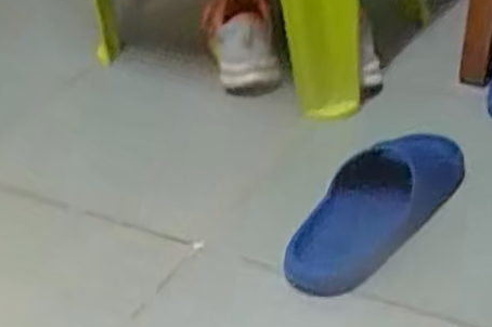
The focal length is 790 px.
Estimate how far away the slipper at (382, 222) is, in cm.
86.2
